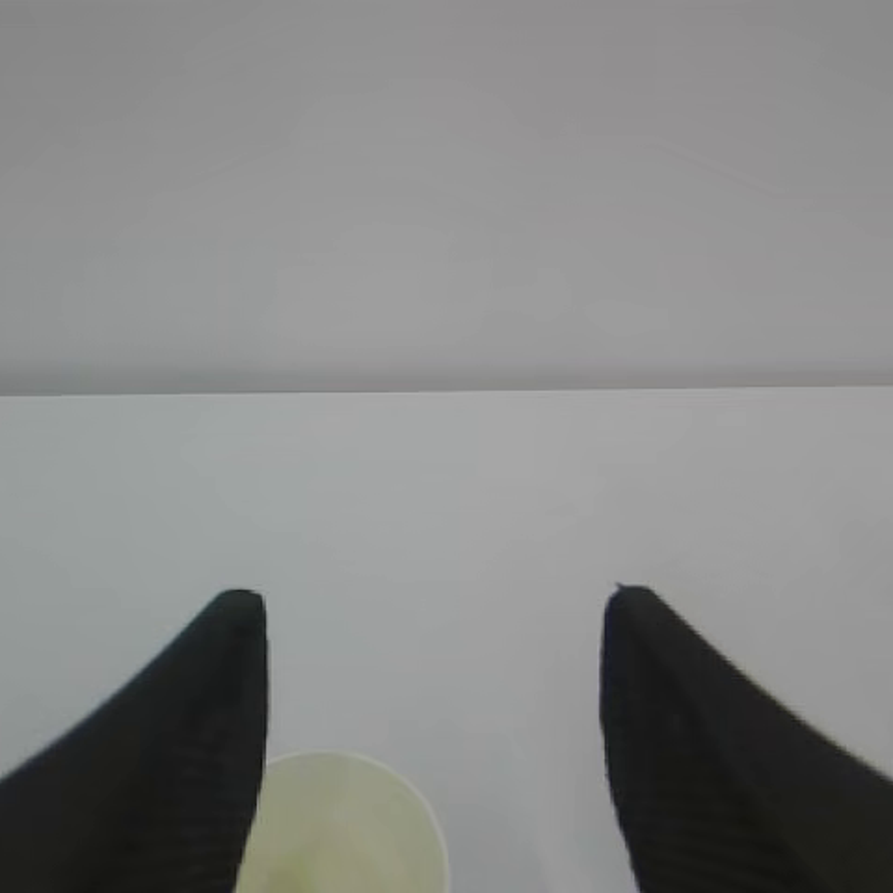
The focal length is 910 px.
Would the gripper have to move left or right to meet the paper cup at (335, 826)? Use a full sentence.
Relative to the gripper, the paper cup at (335, 826) is on the left.
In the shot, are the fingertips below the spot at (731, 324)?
Yes.
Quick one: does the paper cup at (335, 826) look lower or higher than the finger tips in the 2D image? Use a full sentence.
In the 2D image, the paper cup at (335, 826) appears lower than the finger tips.
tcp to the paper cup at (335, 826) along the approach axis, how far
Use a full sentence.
Ignoring sideways offset, the paper cup at (335, 826) is ahead of the fingertips along the tool axis by 111 mm.
